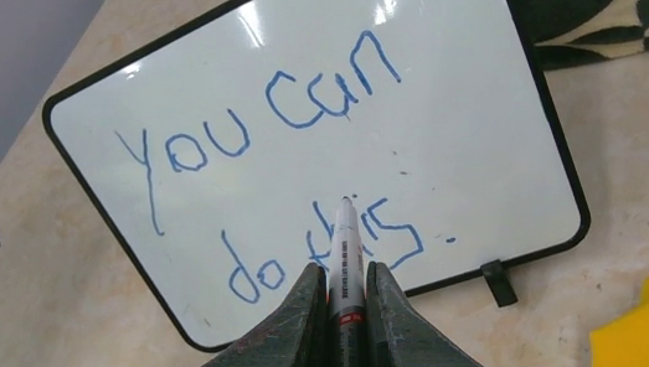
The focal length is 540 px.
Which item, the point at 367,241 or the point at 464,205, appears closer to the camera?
the point at 464,205

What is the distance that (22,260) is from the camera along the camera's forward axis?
62.2 centimetres

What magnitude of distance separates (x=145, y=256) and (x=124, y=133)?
90 millimetres

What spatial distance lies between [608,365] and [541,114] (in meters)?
0.13

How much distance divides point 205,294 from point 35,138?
1.636 feet

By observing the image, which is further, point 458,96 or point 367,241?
point 367,241

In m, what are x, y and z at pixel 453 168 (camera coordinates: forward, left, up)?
(0.309, -0.076, 0.009)

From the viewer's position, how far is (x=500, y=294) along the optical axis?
1.066ft

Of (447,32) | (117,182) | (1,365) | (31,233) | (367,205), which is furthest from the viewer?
(31,233)

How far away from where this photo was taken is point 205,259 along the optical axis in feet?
1.24

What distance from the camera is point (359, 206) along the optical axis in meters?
0.33

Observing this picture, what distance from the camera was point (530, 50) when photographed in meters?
0.28

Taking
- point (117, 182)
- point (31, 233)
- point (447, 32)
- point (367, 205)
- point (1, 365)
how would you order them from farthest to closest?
point (31, 233) → point (1, 365) → point (117, 182) → point (367, 205) → point (447, 32)

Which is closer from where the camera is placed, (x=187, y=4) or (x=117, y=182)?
(x=117, y=182)

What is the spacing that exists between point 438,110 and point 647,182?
160 mm

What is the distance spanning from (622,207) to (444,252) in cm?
12.5

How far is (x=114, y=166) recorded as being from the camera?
1.205 ft

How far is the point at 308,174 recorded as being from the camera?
0.33 m

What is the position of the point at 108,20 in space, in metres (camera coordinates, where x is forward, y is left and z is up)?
(0.846, 0.326, 0.247)

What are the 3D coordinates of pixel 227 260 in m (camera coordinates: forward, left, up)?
(0.375, 0.066, -0.054)

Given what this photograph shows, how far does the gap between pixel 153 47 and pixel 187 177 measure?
0.08m

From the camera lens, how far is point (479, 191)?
12.22 inches

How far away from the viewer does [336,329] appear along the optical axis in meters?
0.11
